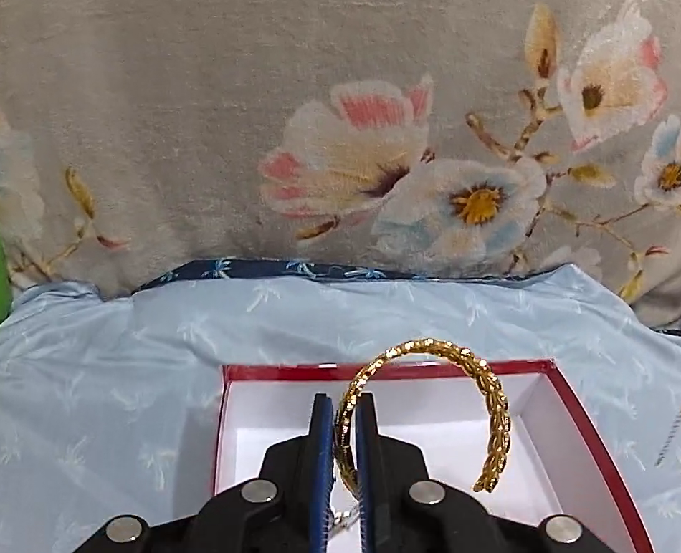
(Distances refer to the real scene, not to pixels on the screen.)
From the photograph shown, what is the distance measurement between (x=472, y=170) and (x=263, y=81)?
0.831ft

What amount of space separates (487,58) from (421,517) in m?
0.428

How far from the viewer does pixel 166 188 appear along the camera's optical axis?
18.13 inches

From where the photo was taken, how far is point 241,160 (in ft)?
1.462

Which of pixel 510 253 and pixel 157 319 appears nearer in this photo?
pixel 157 319

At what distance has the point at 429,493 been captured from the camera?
0.075 meters

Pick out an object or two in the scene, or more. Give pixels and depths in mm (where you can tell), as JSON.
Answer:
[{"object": "open red box", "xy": [595, 457], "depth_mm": 327}, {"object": "grey floral blanket", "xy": [344, 41], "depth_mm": 361}, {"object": "light blue sheet", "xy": [21, 457], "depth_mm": 328}, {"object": "gold bangle", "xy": [459, 360]}]

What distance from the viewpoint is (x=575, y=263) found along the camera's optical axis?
60.9 cm

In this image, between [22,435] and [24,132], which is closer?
[22,435]

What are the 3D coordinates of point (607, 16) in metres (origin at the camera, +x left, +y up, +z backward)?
(-0.283, 0.281, -0.345)

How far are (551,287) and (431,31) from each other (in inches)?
16.19

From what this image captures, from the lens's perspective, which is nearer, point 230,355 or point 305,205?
point 230,355

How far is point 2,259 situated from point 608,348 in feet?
2.836

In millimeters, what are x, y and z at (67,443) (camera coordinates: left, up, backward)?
(274, -164, -356)

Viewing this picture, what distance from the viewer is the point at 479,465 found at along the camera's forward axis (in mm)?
403

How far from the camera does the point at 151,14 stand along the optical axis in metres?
0.321

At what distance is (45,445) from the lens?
34.7 cm

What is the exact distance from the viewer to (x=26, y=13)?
0.288 meters
